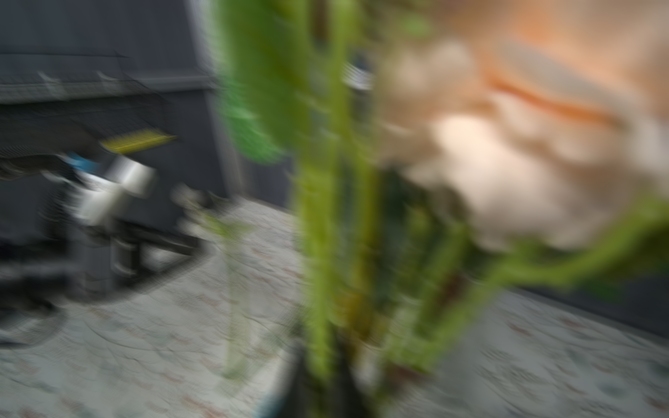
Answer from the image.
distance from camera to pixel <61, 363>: 37.7 centimeters
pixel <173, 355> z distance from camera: 38.0 centimeters
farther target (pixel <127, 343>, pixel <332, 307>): pixel <127, 343>
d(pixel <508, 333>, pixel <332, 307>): 47.1 centimeters
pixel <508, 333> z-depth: 38.7 centimeters
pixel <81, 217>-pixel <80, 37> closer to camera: pixel <81, 217>
